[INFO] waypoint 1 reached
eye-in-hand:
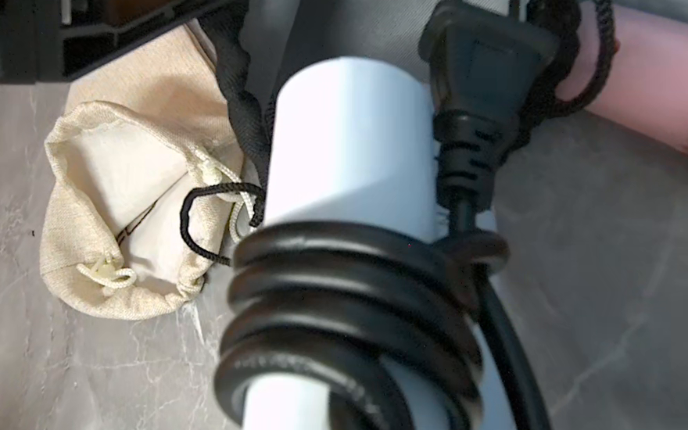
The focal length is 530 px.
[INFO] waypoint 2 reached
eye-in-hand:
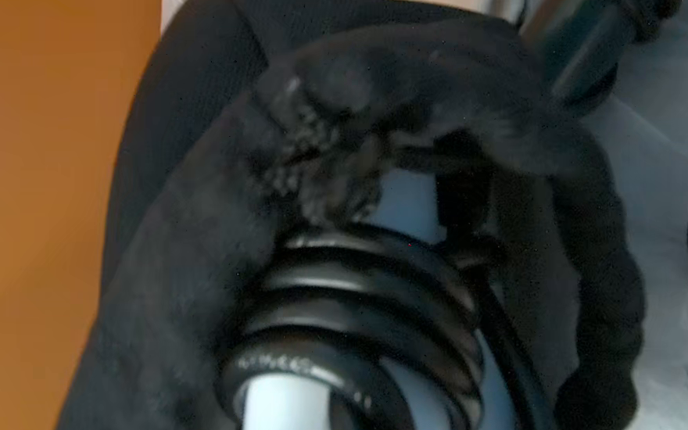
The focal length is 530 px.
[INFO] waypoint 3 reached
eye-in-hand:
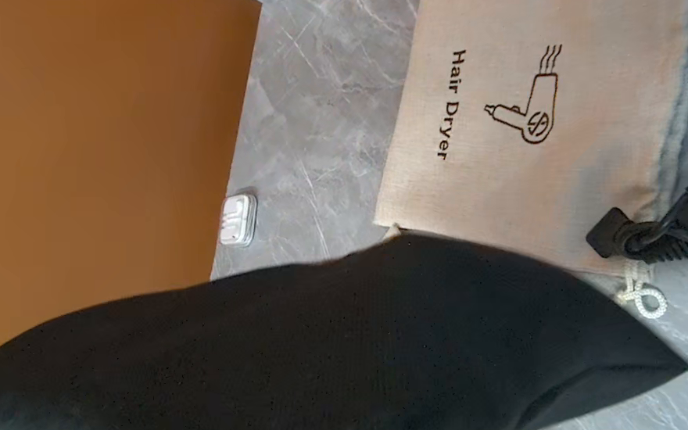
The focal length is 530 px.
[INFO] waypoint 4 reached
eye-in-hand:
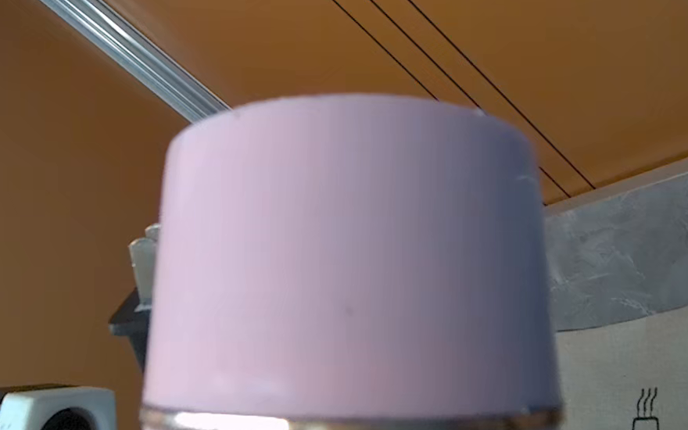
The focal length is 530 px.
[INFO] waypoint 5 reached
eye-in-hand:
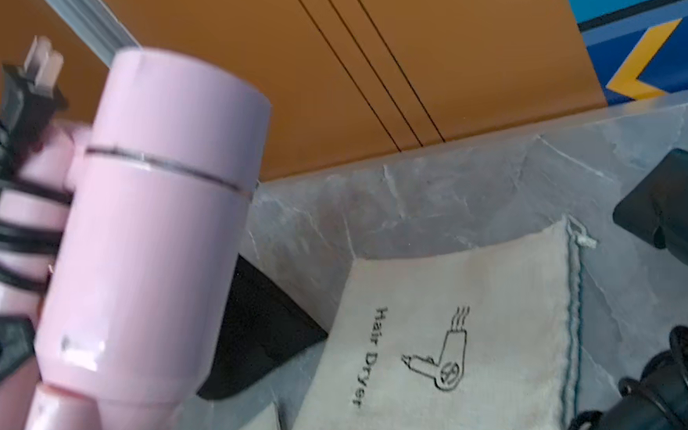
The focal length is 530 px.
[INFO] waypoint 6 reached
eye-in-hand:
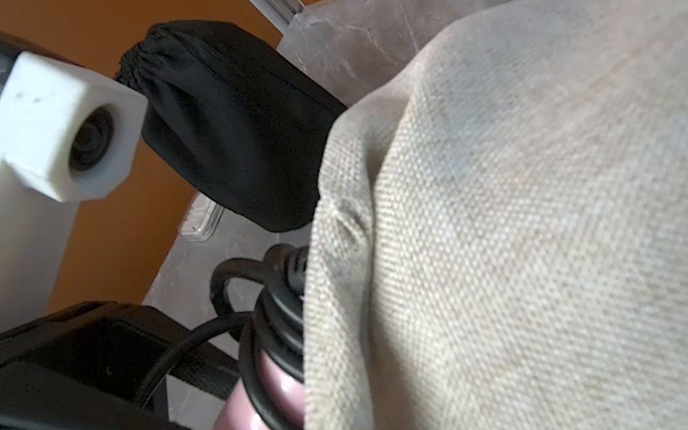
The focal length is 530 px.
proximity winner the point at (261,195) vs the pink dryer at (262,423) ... the pink dryer at (262,423)
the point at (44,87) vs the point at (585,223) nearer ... the point at (585,223)
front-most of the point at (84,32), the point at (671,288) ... the point at (671,288)
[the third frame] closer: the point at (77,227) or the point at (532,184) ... the point at (532,184)
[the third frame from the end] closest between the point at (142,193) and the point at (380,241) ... the point at (380,241)
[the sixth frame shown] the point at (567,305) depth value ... 8 centimeters
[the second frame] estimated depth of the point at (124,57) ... 72 centimeters
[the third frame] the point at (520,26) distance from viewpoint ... 41 centimeters
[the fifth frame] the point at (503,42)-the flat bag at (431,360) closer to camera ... the flat bag at (431,360)
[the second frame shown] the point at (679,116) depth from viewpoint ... 18 centimeters
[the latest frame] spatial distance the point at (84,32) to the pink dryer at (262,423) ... 67 centimeters
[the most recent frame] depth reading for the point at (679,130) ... 7 centimeters
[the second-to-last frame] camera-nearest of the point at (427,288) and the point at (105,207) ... the point at (105,207)
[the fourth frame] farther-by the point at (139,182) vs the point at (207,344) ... 73 centimeters
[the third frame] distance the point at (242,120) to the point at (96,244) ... 24 centimeters
